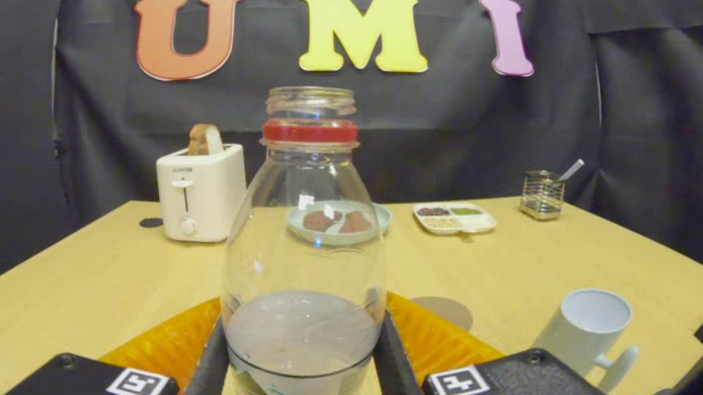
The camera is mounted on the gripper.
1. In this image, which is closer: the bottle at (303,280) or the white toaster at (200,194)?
The bottle.
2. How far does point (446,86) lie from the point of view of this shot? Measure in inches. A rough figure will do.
Approximately 33 in.
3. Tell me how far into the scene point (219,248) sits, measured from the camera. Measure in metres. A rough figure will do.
Approximately 0.50 m.
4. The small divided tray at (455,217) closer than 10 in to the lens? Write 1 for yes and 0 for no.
0
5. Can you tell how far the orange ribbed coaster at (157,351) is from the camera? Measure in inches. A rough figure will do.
Approximately 3 in.
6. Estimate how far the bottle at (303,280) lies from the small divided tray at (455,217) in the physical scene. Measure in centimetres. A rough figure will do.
Approximately 60 cm.
